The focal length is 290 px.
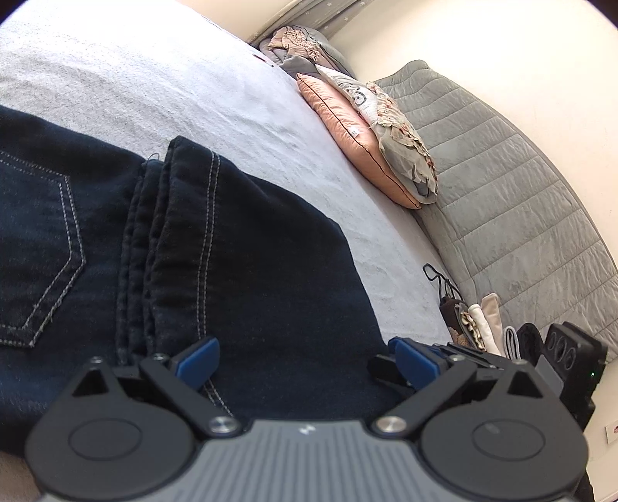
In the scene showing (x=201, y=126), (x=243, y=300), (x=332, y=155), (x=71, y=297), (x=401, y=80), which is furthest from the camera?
(x=401, y=80)

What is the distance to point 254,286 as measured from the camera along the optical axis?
7.75 inches

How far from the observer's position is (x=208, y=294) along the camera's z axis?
16.6cm

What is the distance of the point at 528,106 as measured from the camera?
0.886m

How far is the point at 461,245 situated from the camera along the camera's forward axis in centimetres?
91.1

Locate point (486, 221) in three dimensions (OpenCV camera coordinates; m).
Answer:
(0.641, -0.181, 0.885)

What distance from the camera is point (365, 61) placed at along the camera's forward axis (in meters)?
1.659

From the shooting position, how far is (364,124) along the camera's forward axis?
80.5 cm

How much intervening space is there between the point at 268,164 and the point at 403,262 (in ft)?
1.221

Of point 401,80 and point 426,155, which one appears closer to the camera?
point 426,155

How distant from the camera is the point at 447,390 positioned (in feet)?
0.237

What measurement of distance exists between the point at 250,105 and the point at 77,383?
0.558 meters

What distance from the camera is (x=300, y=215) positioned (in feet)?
0.861

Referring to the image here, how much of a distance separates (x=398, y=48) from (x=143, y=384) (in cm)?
223.8

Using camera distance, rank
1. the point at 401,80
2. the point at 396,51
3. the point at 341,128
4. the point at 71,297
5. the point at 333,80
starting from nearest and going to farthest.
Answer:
the point at 71,297, the point at 341,128, the point at 333,80, the point at 401,80, the point at 396,51

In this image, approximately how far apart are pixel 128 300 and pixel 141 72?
0.336 m

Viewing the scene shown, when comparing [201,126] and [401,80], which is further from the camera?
[401,80]

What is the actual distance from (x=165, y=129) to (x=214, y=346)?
0.244 metres

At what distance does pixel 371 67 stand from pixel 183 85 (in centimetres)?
183.1

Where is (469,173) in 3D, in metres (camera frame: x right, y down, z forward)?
(0.643, -0.394, 0.970)

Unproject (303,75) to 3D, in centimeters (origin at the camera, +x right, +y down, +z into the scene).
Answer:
(-1.9, -85.4, 104.9)

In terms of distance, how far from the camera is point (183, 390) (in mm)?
73

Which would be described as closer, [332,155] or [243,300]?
[243,300]
